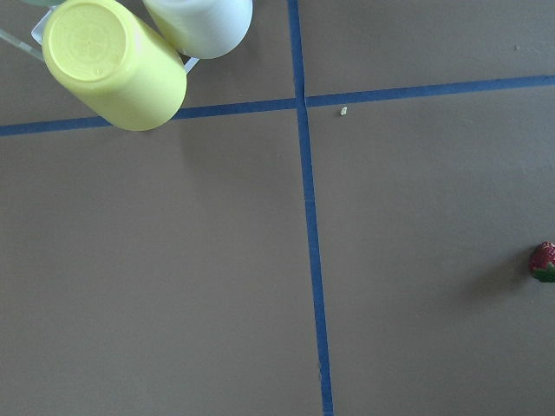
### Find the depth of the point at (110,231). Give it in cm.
38.4

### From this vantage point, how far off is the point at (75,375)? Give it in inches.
15.3

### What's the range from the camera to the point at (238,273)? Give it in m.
0.384

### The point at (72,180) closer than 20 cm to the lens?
no

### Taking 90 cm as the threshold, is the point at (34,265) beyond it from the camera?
no

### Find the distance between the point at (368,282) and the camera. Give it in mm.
383

